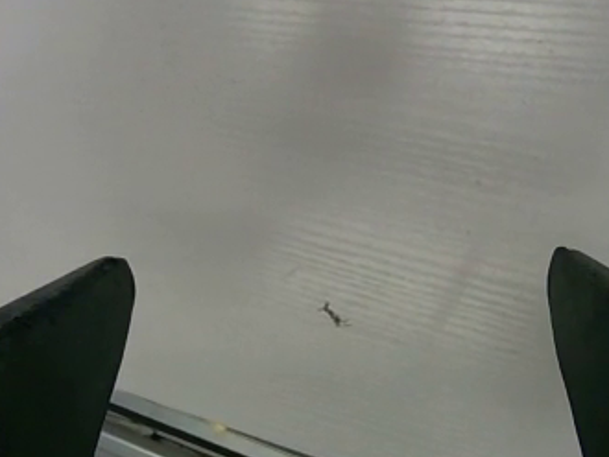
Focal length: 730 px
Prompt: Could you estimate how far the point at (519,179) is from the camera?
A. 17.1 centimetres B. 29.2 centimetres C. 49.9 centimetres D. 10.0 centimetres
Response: B.

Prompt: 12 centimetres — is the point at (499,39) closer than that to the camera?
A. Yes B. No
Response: B.

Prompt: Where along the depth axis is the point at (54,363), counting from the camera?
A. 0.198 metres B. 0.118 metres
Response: B.

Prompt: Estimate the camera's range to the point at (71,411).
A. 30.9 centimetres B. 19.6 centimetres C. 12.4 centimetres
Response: C.

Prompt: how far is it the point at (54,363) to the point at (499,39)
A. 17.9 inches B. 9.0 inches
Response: B.

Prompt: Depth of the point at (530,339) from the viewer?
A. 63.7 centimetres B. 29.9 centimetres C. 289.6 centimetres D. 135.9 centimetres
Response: B.

